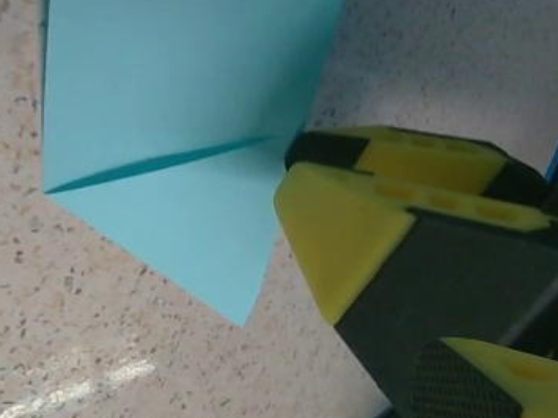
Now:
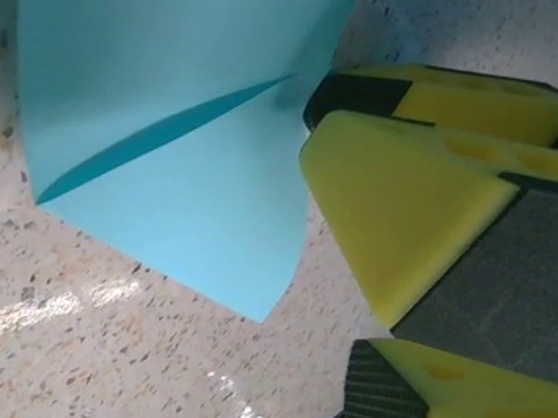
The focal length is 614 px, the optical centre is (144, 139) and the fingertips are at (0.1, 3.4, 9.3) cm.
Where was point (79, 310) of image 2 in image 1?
[103, 300]
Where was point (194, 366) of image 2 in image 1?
[193, 366]
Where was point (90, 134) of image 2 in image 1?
[99, 155]
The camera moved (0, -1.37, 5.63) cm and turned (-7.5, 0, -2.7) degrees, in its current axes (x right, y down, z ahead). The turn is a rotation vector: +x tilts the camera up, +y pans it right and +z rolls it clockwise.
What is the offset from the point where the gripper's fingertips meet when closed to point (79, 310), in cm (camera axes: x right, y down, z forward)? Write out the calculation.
Match in image 1: (103, 300)
Lens distortion: small
Without the rotation = (103, 300) rotated by (7.5, 0, 2.7) degrees = (99, 214)
Shift in y = 214 - 310 = -96 px
Pixels from centre = 214 - 139 = 75 px
Depth = (focal length · move down - pixels from centre · move ahead) / shift = (614 · (-1.37) - 75 · 5.63) / (-96) = (-841.18 - 422.25) / (-96) = -1263.43 / (-96) = 13.2 cm
Right of the camera = (x - centre x) · depth / focal length = (79 - 144) · 13.2 / 614 = -1.4 cm
Down from the camera = (y - centre y) · depth / focal length = (310 - 139) · 13.2 / 614 = 3.7 cm
Offset = (right, down, depth) - fingertips = (-1.4, 3.7, 13.2) - (0.1, 3.4, 9.3) = (-1.5, 0.3, 3.9) cm
Between the fingers? no
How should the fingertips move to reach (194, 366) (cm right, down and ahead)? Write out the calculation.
Match in image 1: (193, 366)
Lens distortion: small
Without the rotation = (193, 366) rotated by (7.5, 0, 2.7) degrees = (183, 280)
Shift in y = 280 - 366 = -86 px
Pixels from centre = 280 - 139 = 141 px
Depth = (focal length · move down - pixels from centre · move ahead) / shift = (614 · (-1.37) - 141 · 5.63) / (-86) = (-841.18 - 793.83) / (-86) = -1635.01 / (-86) = 19.0 cm
Right of the camera = (x - centre x) · depth / focal length = (194 - 144) · 19.0 / 614 = 1.5 cm
Down from the camera = (y - centre y) · depth / focal length = (366 - 139) · 19.0 / 614 = 7.0 cm
Offset = (right, down, depth) - fingertips = (1.5, 7.0, 19.0) - (0.1, 3.4, 9.3) = (1.4, 3.6, 9.7) cm
Between the fingers? no
